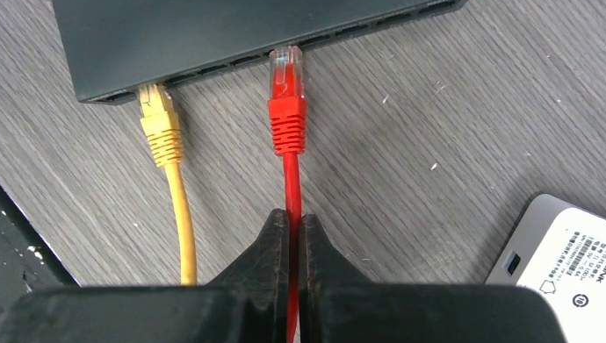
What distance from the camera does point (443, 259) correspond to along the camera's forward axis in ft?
0.527

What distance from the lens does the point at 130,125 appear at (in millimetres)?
178

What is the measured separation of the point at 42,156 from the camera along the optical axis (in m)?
0.187

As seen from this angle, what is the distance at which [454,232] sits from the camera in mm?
159

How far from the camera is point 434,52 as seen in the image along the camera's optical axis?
0.504ft

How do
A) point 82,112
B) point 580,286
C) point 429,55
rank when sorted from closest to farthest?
point 580,286 < point 429,55 < point 82,112

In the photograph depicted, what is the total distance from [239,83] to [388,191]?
3.15 inches

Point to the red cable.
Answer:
(289, 180)

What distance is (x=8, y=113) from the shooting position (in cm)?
18.8

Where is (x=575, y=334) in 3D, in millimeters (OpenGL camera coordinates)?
(96, -58, -132)

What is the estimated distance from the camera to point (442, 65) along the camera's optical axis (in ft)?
0.504

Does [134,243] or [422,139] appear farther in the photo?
[134,243]

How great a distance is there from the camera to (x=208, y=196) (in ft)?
0.574

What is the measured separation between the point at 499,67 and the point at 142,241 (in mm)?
176

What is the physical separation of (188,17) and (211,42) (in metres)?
0.013

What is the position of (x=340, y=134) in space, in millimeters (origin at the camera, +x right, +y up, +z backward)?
(16, 16, -163)

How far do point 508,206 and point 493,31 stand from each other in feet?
0.232
